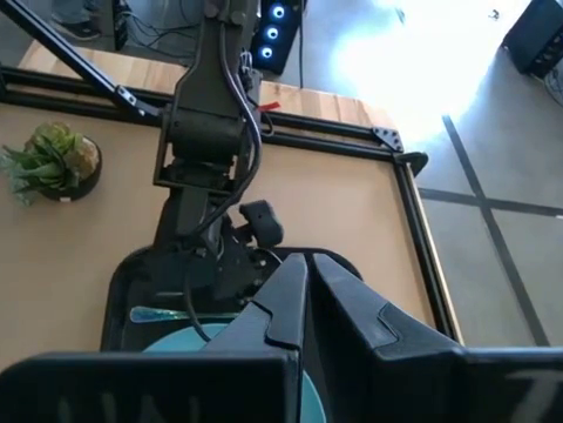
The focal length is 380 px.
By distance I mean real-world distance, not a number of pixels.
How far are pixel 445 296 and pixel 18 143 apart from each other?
2.339 ft

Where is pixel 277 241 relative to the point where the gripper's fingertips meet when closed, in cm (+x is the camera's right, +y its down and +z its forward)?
(-1.5, 2.1, 38.0)

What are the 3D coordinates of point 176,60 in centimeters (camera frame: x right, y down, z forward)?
(-56.1, -80.5, 200.3)

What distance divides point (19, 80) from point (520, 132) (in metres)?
3.04

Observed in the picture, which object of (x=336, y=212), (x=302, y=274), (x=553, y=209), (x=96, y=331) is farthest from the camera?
(x=553, y=209)

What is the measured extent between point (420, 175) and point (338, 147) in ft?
5.17

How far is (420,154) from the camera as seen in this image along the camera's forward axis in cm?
77.1

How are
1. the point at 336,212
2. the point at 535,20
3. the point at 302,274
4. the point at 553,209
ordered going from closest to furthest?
the point at 302,274, the point at 336,212, the point at 553,209, the point at 535,20

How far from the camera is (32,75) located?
2.099 feet

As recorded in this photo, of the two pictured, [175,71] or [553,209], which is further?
[553,209]

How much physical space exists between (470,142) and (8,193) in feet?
8.52

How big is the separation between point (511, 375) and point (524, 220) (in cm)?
254.3

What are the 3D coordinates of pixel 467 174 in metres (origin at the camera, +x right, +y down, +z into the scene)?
(1.126, -0.224, 2.283)

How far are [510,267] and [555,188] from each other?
896mm

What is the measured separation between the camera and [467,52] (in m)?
3.26

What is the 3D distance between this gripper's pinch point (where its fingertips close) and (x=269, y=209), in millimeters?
402

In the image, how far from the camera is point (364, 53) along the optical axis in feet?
9.29

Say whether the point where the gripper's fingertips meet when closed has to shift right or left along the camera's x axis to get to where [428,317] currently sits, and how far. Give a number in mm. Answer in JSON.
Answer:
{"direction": "right", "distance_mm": 222}

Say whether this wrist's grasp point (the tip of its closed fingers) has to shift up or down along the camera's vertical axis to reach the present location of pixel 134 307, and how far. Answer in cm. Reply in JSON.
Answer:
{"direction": "down", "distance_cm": 10.6}

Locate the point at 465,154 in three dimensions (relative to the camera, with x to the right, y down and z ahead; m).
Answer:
(1.168, -0.362, 2.398)

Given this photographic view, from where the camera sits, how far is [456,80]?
2.94m

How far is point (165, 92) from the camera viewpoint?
71.6 cm

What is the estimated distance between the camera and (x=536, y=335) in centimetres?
170.5

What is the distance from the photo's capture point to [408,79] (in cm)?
277.1

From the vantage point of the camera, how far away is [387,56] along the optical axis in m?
2.89

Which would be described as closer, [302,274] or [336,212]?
[302,274]

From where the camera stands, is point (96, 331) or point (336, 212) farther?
point (336, 212)
